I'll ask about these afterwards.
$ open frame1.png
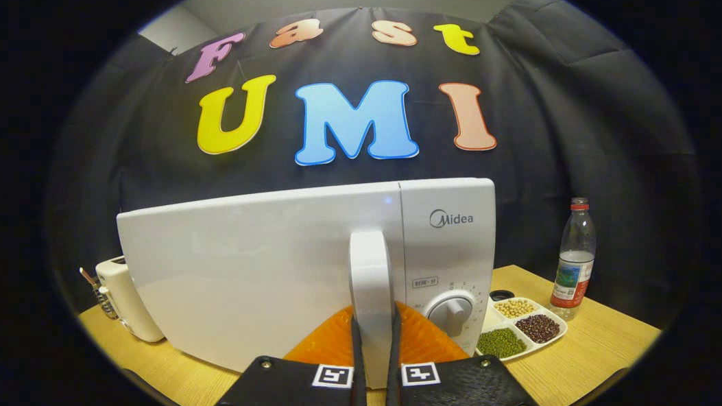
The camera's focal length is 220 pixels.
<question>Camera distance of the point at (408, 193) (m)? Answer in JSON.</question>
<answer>{"result_m": 0.133}</answer>
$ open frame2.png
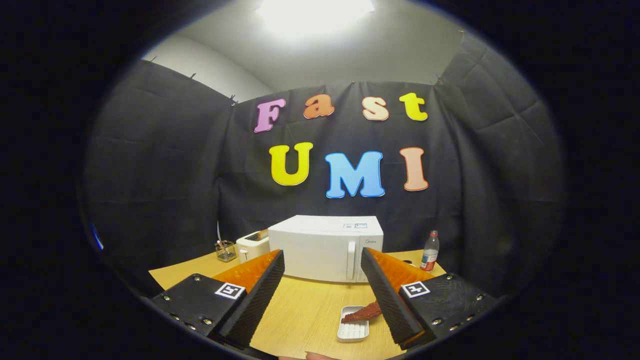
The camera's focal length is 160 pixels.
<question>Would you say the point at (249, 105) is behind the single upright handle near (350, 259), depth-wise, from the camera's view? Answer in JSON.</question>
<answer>{"result": true}</answer>
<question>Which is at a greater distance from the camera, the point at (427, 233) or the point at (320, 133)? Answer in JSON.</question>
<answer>{"result": "point at (320, 133)"}</answer>
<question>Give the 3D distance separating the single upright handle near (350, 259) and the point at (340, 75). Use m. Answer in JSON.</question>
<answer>{"result_m": 2.796}</answer>
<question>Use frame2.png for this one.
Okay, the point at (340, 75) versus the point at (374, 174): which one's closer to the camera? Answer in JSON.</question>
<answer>{"result": "point at (374, 174)"}</answer>
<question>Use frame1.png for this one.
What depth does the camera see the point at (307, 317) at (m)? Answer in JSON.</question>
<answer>{"result_m": 0.135}</answer>
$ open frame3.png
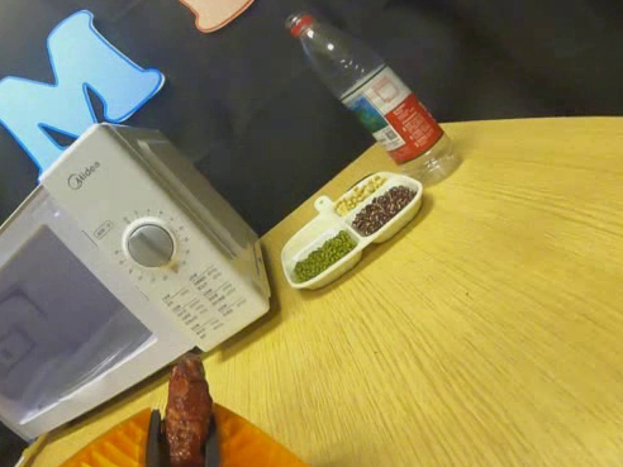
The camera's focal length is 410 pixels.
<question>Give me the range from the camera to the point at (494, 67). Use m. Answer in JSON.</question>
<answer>{"result_m": 0.664}</answer>
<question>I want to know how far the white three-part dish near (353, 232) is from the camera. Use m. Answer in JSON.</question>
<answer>{"result_m": 0.361}</answer>
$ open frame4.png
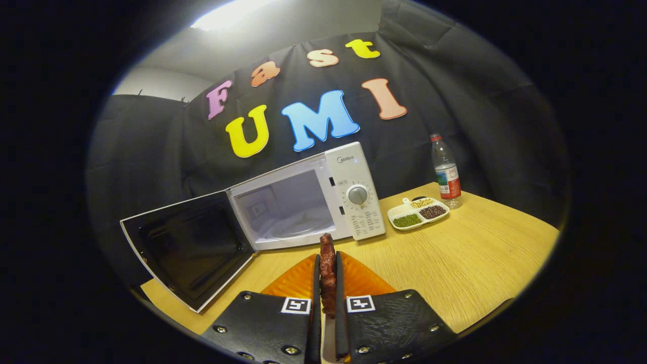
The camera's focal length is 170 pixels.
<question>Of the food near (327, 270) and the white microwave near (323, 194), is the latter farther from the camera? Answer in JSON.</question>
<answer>{"result": true}</answer>
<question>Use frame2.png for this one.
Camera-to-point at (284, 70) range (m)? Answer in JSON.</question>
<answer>{"result_m": 1.932}</answer>
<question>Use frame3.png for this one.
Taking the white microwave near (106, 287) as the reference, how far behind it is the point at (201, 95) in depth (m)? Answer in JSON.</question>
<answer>{"result_m": 0.387}</answer>
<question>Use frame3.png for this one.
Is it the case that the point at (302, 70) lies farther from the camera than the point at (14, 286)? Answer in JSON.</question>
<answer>{"result": true}</answer>
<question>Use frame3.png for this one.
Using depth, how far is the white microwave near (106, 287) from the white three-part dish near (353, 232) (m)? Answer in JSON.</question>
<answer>{"result_m": 0.233}</answer>
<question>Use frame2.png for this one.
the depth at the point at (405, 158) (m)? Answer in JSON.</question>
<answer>{"result_m": 0.910}</answer>
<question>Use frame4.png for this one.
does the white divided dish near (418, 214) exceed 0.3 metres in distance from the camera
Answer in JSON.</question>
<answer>{"result": true}</answer>
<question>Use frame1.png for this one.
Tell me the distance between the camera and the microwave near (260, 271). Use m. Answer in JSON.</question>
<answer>{"result_m": 0.133}</answer>
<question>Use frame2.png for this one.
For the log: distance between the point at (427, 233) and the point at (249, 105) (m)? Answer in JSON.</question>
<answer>{"result_m": 1.786}</answer>
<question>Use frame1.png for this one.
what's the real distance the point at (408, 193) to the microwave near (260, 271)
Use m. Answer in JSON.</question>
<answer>{"result_m": 0.112}</answer>
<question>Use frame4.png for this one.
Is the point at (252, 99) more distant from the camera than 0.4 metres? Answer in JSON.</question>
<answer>{"result": true}</answer>
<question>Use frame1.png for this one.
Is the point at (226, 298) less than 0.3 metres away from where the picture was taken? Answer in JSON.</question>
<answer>{"result": true}</answer>
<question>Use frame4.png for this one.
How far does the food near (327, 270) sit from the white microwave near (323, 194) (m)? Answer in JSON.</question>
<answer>{"result_m": 0.250}</answer>
